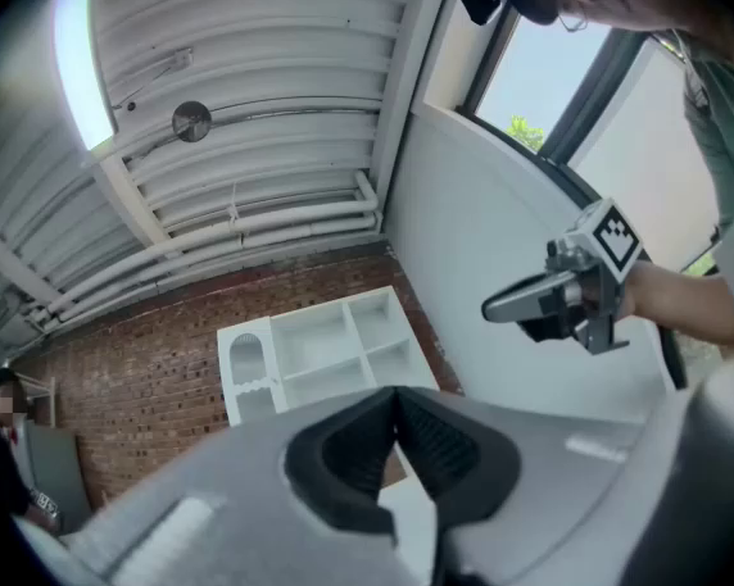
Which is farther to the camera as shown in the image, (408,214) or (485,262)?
(408,214)

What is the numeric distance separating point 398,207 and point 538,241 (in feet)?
3.710

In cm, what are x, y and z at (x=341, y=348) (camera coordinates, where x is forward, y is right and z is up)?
(119.1, -15.9, -34.6)

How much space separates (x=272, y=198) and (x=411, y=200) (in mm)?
1100

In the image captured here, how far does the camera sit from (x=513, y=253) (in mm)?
713

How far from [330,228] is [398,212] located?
23.00 inches

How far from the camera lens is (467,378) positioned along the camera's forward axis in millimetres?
1165

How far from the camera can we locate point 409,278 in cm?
160.5

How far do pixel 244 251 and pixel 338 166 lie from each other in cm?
97.0

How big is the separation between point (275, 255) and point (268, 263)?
8.4cm

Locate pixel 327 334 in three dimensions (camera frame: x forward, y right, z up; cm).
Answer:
(122.5, -25.2, -26.3)

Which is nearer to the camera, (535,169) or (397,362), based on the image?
(535,169)

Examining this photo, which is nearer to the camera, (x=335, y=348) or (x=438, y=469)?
(x=438, y=469)

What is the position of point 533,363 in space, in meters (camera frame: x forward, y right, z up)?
(0.700, 0.780, -0.341)

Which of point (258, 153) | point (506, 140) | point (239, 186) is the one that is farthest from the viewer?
point (239, 186)

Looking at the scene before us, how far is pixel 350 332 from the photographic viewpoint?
102.3 centimetres

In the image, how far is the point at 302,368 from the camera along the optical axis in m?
1.105

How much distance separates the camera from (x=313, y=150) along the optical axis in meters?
1.205

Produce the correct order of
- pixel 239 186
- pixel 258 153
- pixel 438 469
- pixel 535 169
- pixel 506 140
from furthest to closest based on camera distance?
1. pixel 239 186
2. pixel 258 153
3. pixel 506 140
4. pixel 535 169
5. pixel 438 469

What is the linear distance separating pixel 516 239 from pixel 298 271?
1453 millimetres

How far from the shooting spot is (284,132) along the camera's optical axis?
101.7cm

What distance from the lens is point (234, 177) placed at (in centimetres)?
114.8

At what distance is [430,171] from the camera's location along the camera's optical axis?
1056 mm
